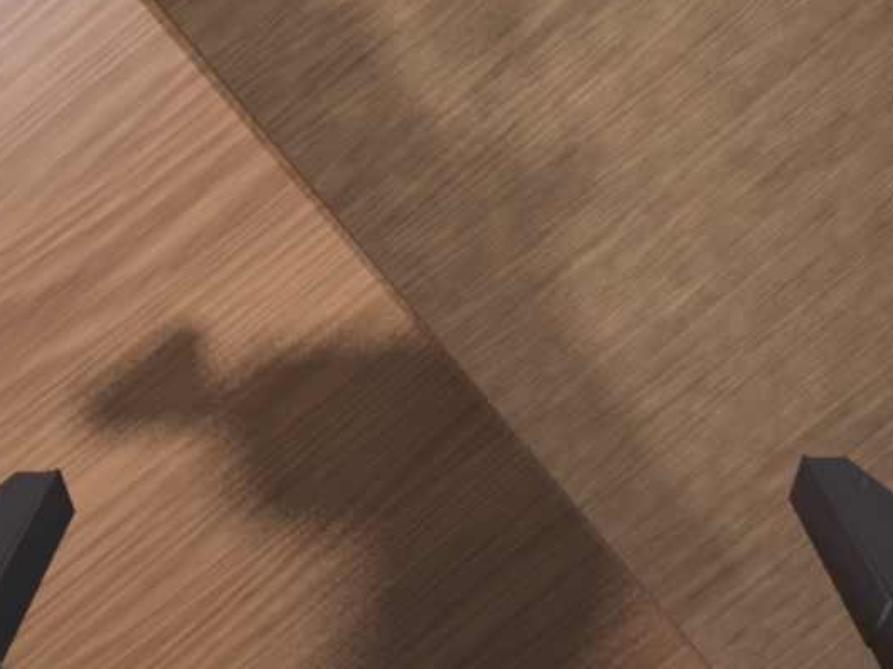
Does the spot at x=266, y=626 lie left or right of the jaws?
left

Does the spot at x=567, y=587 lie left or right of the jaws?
right

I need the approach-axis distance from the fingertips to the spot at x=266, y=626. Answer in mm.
67

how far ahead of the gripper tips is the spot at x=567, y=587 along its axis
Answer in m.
0.098

